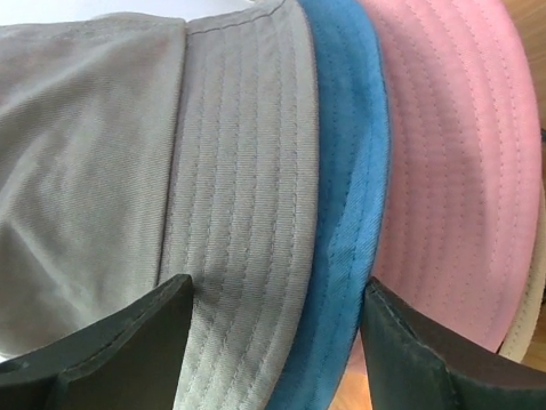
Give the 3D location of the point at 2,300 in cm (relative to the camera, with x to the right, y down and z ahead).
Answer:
(-9.2, 3.3, 15.3)

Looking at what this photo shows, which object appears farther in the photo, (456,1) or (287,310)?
(456,1)

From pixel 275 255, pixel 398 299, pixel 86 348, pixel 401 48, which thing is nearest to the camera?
pixel 86 348

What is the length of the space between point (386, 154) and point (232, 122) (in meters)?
0.05

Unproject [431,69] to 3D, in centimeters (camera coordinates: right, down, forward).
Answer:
(5.5, -4.7, 15.5)

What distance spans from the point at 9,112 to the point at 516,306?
182mm

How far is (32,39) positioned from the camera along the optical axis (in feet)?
0.56

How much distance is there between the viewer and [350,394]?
42.4 centimetres

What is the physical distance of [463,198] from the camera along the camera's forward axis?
150 mm

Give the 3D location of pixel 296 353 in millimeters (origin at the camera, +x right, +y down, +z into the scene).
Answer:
(8, 49, 143)

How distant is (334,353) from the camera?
0.446 feet

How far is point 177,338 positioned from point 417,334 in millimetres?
70

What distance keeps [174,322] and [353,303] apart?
0.173 ft

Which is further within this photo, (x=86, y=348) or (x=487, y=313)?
(x=487, y=313)

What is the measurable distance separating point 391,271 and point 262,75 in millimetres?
80

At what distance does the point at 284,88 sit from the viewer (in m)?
0.15

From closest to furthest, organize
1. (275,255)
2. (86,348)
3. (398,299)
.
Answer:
(86,348)
(398,299)
(275,255)

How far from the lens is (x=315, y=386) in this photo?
140mm

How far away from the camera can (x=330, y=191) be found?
0.461 feet

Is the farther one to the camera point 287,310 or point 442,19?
point 442,19

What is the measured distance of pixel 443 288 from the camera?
152 mm

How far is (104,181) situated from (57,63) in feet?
0.16

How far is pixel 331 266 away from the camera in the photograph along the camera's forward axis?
0.448 feet
